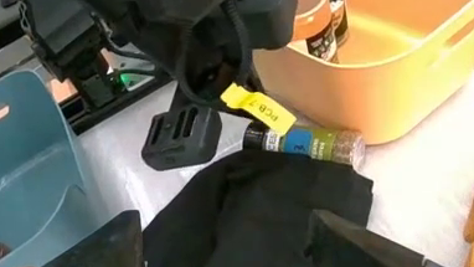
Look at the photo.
Query: Should a hand pushing the black cap @ (251, 132) toward the gripper rest on its left side, camera's view?
Result: no
Query: Would the yellow bin @ (422, 11) be left of centre in a horizontally flipped copy of this image?
Result: yes
